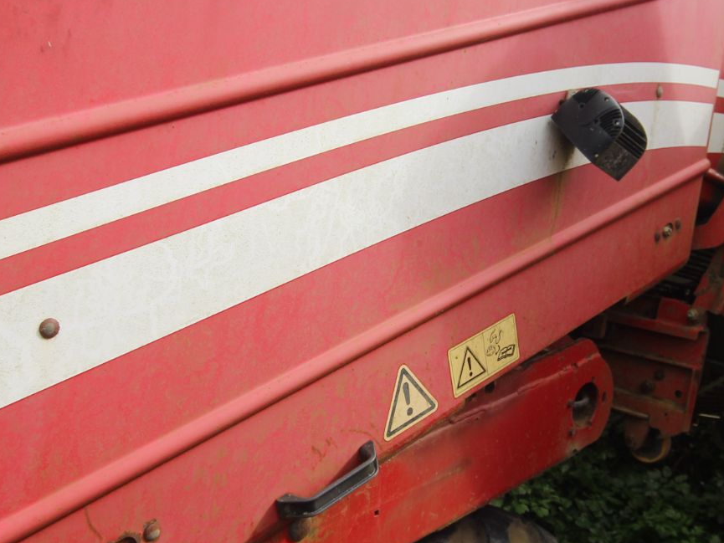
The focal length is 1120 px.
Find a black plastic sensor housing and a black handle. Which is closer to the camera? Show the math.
Black plastic sensor housing: at (601, 130), depth ≈ 199.5 cm
Black handle: at (333, 489), depth ≈ 170.9 cm
Comparison: 170.9 < 199.5
Closer to the camera: black handle
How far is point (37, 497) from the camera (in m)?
1.407
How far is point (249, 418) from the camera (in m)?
1.618
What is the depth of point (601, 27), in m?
2.139
